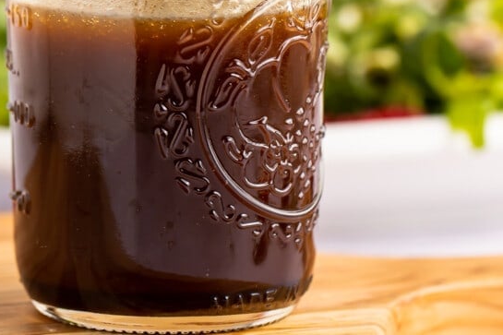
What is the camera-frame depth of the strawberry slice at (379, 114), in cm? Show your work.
Edge pixels: (325, 118), (421, 111)
Physical span across the line of sight ≈ 2.5 cm
Span in the image = √((421 − 325)² + (118 − 111)²) = 96 px
Focal length ≈ 3180 px
Depth = focal length × physical span ÷ span in the image = 3180 × 2.5 ÷ 96 = 82.8 cm
